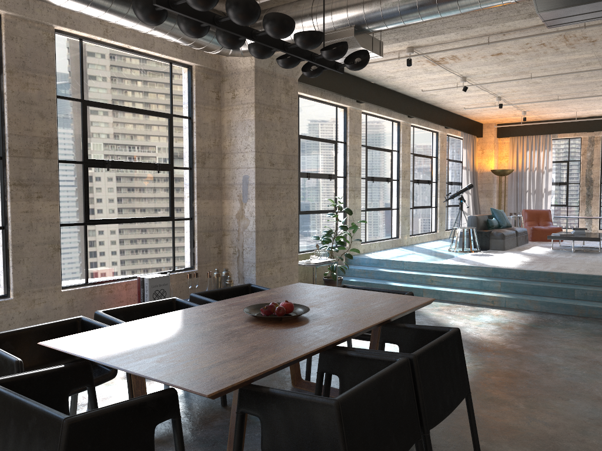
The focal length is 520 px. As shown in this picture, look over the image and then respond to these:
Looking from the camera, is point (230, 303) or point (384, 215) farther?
point (384, 215)

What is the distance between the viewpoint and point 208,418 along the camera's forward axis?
3.62 meters

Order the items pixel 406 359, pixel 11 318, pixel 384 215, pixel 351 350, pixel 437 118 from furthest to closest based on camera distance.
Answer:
pixel 437 118 → pixel 384 215 → pixel 11 318 → pixel 351 350 → pixel 406 359

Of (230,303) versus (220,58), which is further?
(220,58)

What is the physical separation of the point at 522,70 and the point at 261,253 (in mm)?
5580

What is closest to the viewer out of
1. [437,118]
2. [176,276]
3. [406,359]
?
[406,359]

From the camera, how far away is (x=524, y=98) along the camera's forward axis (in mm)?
11358

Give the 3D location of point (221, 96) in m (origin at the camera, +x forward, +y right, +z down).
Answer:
(6.77, -1.03, -1.68)

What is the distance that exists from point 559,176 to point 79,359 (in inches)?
565

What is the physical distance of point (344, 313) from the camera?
11.5 feet

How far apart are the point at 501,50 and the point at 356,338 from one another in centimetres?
536

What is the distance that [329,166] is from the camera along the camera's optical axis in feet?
29.8

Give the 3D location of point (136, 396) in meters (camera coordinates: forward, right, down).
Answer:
(3.04, -0.96, 1.00)

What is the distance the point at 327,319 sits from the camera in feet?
10.9

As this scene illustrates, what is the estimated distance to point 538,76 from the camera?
8.91m

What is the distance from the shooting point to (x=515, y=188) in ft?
49.3

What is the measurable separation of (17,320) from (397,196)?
8.19m

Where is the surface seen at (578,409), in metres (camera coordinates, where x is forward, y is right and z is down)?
(3.77, 2.01, 1.33)

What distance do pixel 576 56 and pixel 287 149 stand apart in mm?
4679

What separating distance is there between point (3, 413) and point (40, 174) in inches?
128

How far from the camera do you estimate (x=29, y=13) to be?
4.69m

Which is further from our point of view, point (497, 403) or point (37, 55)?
point (37, 55)

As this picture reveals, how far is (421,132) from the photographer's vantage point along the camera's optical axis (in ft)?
40.3
